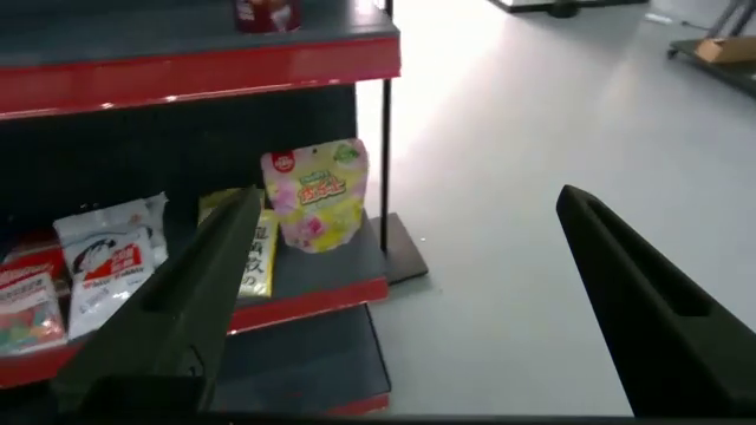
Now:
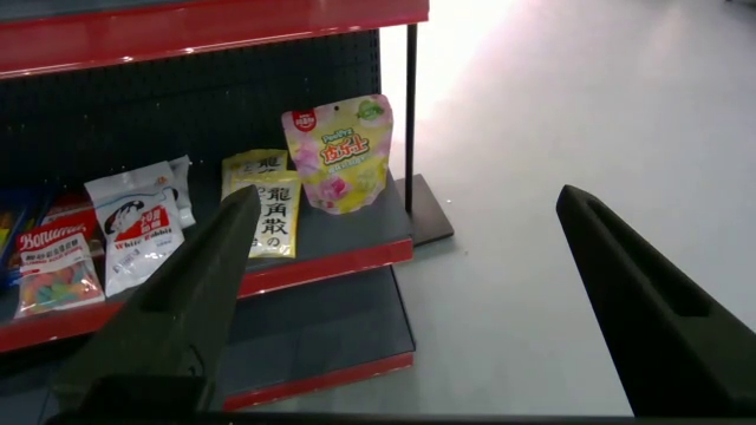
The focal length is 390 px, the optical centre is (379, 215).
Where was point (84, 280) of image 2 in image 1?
[46, 322]
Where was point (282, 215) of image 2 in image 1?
[259, 254]
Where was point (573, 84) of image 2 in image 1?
[538, 129]
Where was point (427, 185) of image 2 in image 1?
[401, 224]
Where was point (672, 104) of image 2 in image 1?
[628, 149]
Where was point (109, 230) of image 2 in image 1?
[77, 269]
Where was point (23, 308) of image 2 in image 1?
out of view
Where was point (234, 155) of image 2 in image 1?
[211, 193]
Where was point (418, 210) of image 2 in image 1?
[393, 249]
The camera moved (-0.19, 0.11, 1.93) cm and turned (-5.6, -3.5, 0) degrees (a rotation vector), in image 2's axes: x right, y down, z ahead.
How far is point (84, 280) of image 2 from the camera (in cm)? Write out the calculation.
In image 1: (46, 322)
Lens distortion: small
Corrected for the turn = (46, 322) rotated by (5.6, 3.5, 0) degrees = (91, 278)
Disparity in x = 91 − 84 = 7 px, too small to triangulate
Estimated depth ≈ 62.5 cm
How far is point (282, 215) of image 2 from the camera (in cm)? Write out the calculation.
In image 1: (259, 254)
Lens distortion: small
Corrected for the turn = (259, 254) rotated by (5.6, 3.5, 0) degrees = (285, 215)
Disparity in x = 285 − 282 = 3 px, too small to triangulate
Estimated depth ≈ 69.2 cm
